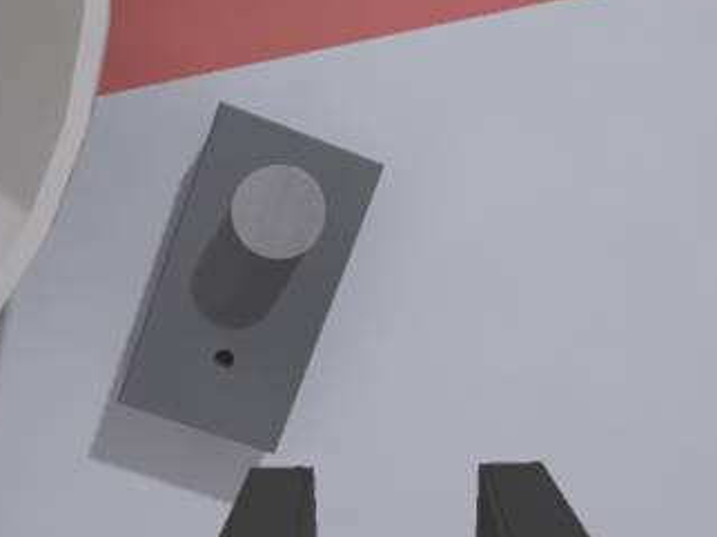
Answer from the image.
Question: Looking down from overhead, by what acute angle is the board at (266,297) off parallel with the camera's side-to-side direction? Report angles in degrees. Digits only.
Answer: 69

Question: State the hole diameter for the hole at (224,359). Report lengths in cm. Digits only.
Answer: 0.4

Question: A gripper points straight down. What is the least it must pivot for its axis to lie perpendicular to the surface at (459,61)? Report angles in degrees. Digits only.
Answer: 0

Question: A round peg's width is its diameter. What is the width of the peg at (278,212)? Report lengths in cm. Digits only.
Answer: 1.7

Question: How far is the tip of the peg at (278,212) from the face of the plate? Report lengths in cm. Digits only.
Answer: 1.1

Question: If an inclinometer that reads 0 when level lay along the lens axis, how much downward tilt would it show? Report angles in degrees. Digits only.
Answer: 80

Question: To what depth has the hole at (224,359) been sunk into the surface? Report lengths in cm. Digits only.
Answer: 0.7

